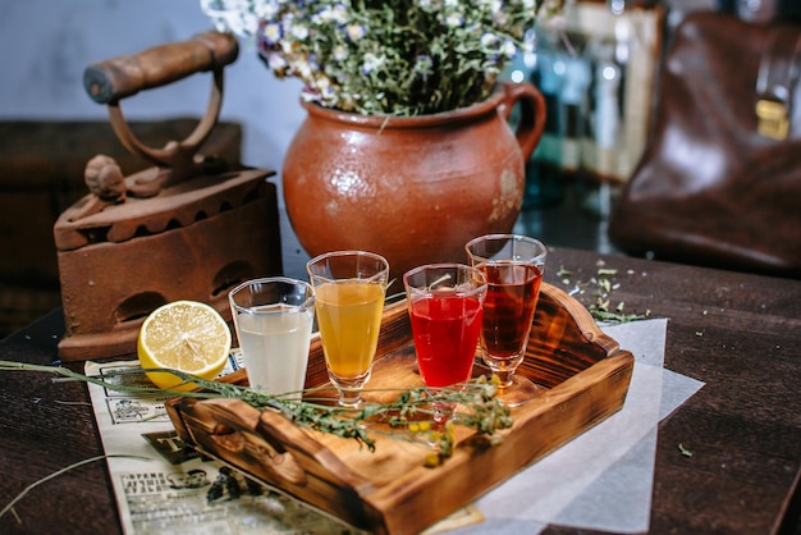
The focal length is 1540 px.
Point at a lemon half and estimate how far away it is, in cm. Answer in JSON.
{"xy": [183, 342], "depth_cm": 101.6}
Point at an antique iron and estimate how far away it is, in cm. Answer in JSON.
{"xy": [159, 214], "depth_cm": 107.7}
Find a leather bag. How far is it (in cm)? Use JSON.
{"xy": [722, 152], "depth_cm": 144.8}
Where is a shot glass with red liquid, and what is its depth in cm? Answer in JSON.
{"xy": [508, 306], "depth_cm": 98.5}
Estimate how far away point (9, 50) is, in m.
1.975
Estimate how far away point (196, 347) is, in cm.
101.4
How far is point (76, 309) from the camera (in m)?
1.069
